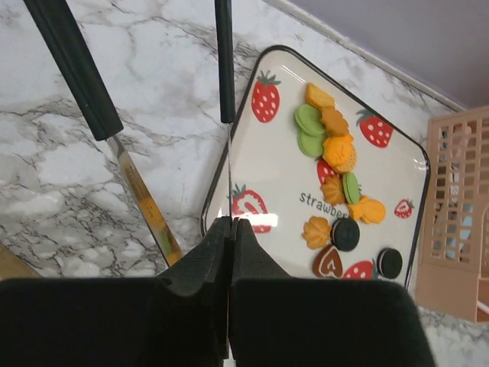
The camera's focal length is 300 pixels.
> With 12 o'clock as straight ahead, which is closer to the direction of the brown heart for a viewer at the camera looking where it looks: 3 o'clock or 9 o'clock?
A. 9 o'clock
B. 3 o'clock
B
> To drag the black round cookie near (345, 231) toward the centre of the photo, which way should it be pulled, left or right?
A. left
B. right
A
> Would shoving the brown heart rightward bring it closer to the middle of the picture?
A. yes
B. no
B
